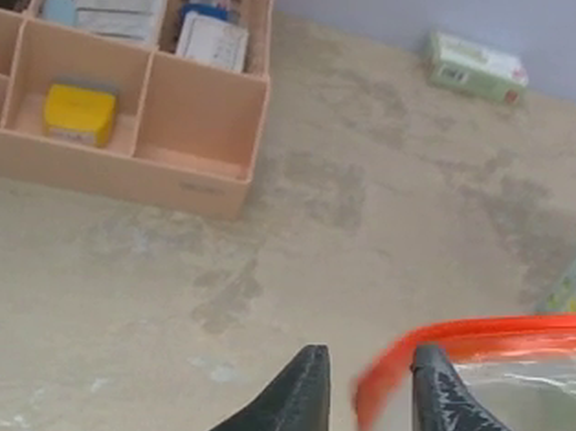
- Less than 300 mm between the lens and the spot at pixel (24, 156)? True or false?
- False.
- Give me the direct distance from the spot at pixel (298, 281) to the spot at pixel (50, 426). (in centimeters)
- Approx. 19.3 cm.
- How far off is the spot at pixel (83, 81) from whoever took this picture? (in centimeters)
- Approx. 53.3 cm.
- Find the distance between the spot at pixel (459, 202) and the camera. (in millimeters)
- Approx. 649 mm.
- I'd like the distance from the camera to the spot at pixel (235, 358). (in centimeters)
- Approx. 47.4 cm.
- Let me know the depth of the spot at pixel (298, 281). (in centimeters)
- Approx. 53.2 cm.
